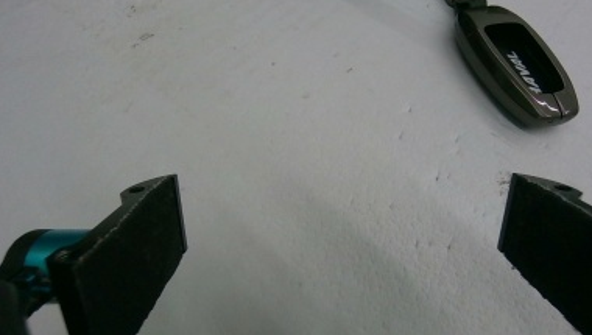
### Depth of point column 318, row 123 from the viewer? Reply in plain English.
From the viewpoint of this photo, point column 318, row 123 is 174 millimetres away.

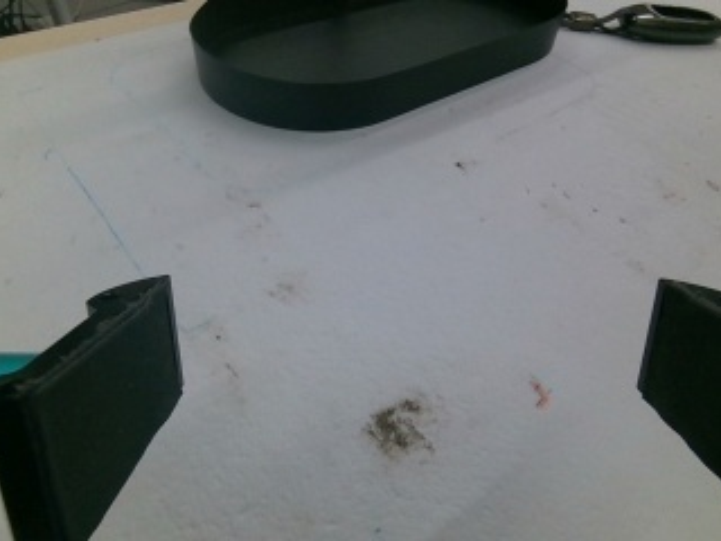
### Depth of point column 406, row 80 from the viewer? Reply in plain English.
From the viewpoint of this photo, point column 406, row 80 is 286 millimetres away.

